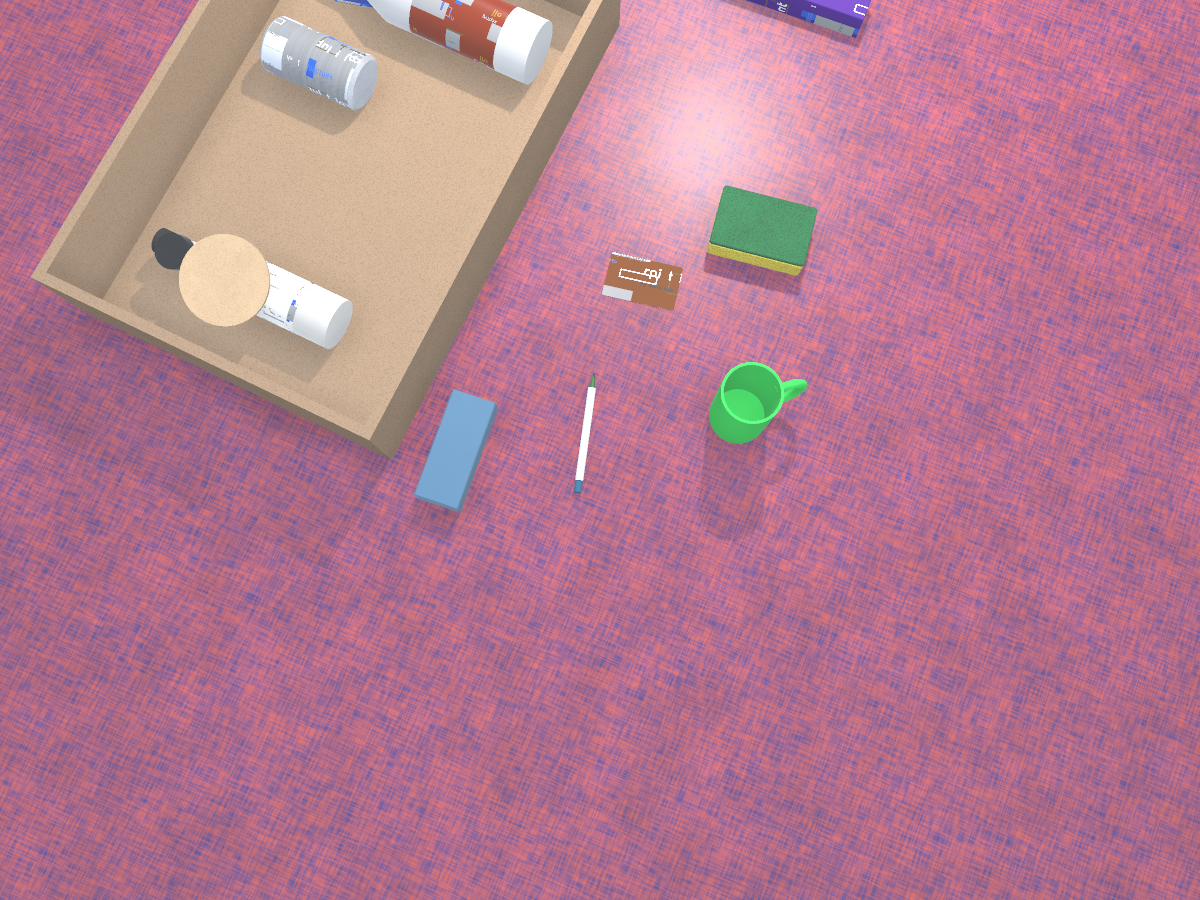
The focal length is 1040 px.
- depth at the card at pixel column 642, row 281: 122.0 centimeters
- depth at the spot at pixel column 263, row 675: 113.8 centimeters
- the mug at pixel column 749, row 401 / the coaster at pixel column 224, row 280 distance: 60.0 centimeters
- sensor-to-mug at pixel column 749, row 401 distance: 119.2 centimeters
